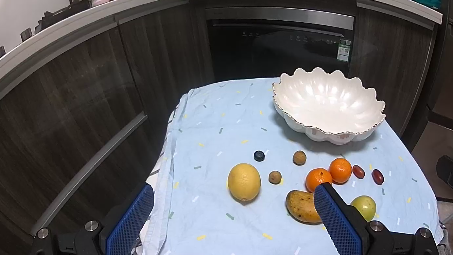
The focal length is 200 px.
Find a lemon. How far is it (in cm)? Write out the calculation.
Position in the image: (244, 182)
Edge pixels: (243, 163), (243, 202)
Apparent span = 202 - 163 = 39 px
Physical span ≈ 6.3 cm
Distance = focal length × physical span / apparent span = 200 × 6.3 / 39 = 32.3 cm
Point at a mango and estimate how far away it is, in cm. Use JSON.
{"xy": [301, 205], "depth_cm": 27.1}
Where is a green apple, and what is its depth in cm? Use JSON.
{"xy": [364, 207], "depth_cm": 23.8}
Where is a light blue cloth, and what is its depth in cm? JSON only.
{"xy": [229, 249], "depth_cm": 25.5}
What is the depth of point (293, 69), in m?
0.743
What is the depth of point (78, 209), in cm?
44.1
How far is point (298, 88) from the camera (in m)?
0.523
